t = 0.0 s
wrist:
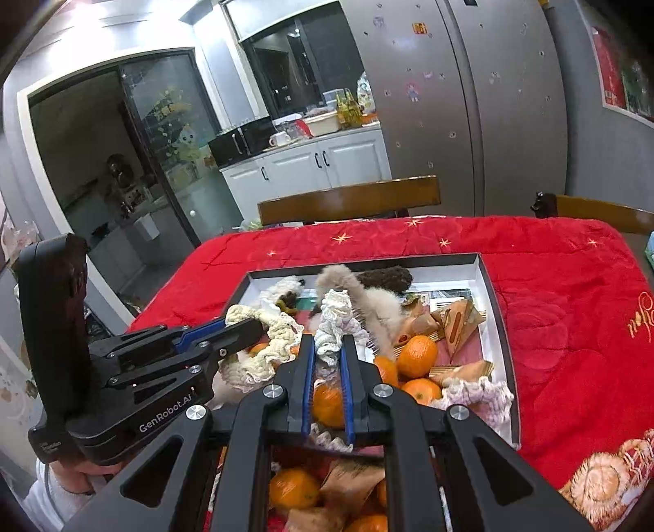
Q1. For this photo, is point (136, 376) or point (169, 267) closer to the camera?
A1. Point (136, 376)

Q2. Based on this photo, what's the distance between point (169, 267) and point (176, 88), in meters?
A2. 2.029 m

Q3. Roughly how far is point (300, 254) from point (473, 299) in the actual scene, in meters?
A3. 0.288 m

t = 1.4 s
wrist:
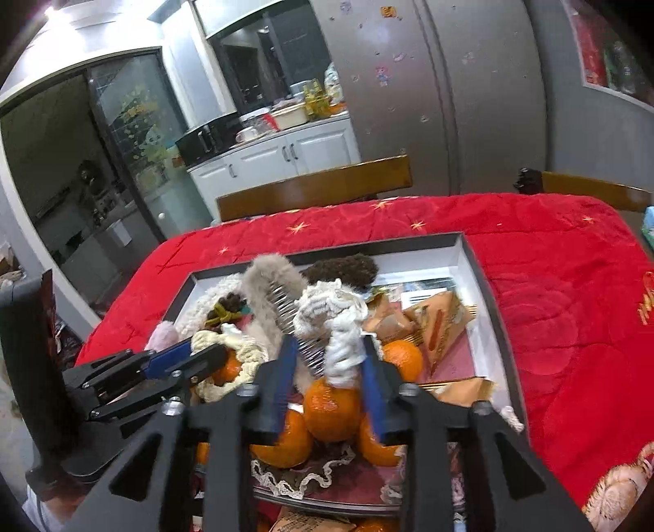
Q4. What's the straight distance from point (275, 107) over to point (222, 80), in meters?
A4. 0.688 m

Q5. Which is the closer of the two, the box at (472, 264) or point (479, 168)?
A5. The box at (472, 264)

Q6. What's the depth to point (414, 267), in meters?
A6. 0.231 m

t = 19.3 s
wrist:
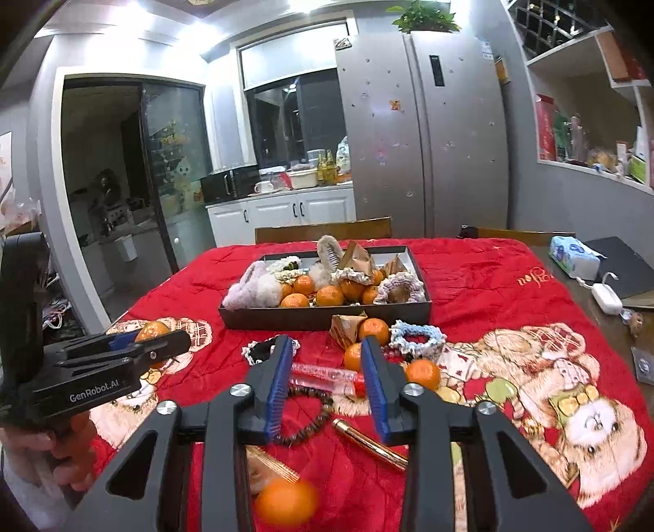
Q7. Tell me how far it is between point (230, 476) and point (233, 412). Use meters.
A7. 0.024 m

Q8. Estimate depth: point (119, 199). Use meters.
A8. 2.604 m

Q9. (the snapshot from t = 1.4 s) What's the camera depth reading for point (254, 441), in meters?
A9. 0.068 m

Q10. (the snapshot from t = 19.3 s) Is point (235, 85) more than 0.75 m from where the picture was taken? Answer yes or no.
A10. Yes

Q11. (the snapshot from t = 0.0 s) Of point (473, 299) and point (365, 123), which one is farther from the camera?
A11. Point (365, 123)

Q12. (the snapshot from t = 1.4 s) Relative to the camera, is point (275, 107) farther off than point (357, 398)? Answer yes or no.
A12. Yes

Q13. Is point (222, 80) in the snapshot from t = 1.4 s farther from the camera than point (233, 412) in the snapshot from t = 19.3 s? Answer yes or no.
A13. Yes

